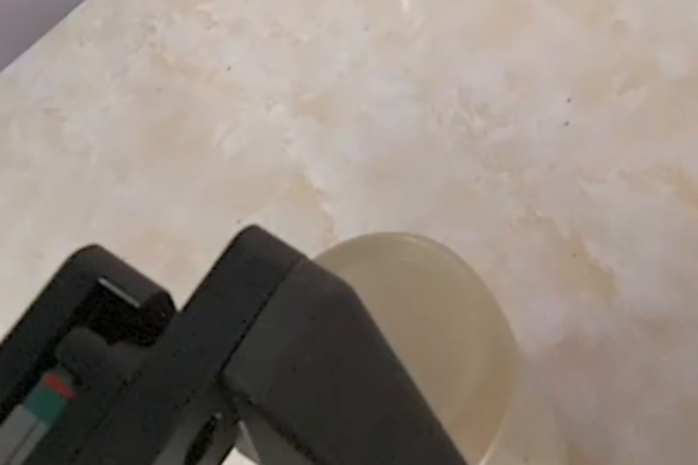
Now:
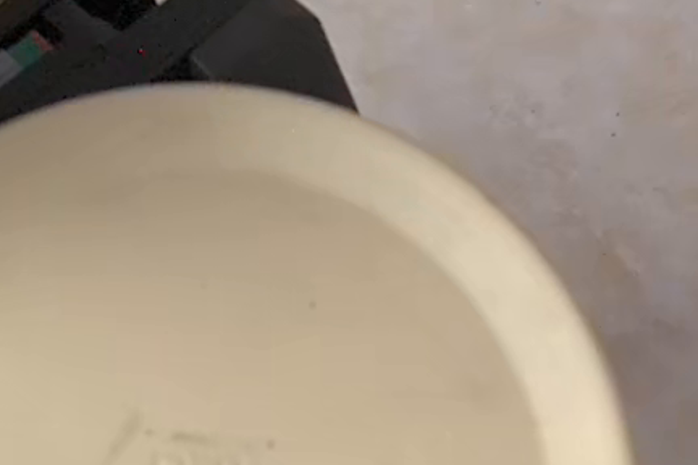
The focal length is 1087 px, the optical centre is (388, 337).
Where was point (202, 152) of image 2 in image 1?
moved
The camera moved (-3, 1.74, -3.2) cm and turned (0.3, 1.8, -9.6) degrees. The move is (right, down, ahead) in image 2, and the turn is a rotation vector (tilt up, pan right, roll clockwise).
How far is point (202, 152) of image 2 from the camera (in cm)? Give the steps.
In image 1: it moved, so can't triangulate
Depth ≈ 10.8 cm
